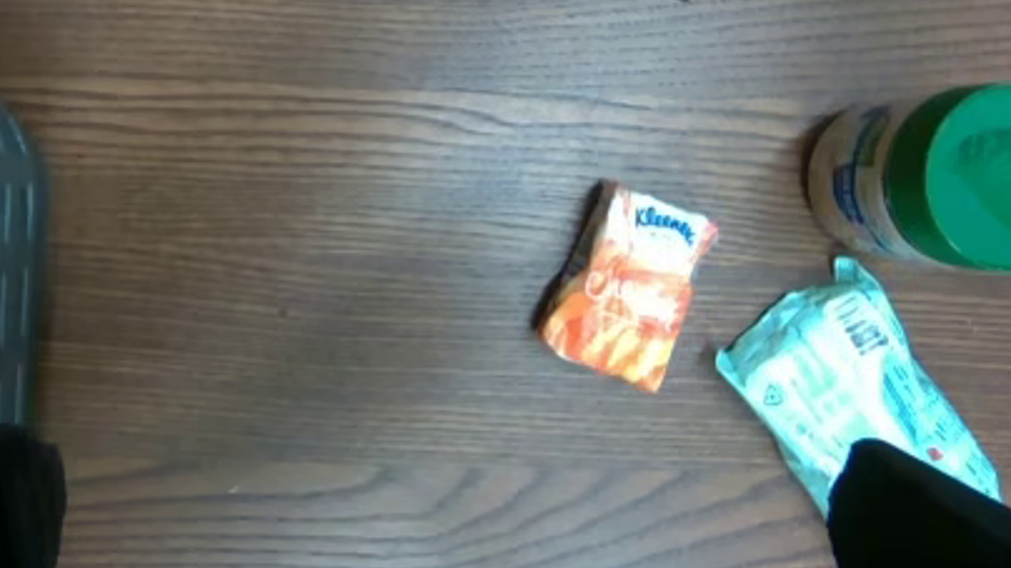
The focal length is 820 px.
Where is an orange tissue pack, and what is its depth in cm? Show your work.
Position in the image: (619, 301)
Opposite edges: (595, 368), (657, 202)
Apparent size = √((657 − 595)² + (368 − 202)²) = 177 px
Real size ≈ 7.2 cm
Distance from the camera = focal length × real size / apparent size = 820 × 7.2 / 177 = 33.4 cm
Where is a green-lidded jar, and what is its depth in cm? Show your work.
Position in the image: (957, 173)
Opposite edges: (958, 88), (958, 266)
Apparent size = 266 − 88 = 178 px
Real size ≈ 6.2 cm
Distance from the camera = focal length × real size / apparent size = 820 × 6.2 / 178 = 28.6 cm
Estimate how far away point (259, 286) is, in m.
0.35
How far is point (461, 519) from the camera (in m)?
0.36
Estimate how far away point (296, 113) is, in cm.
35.0
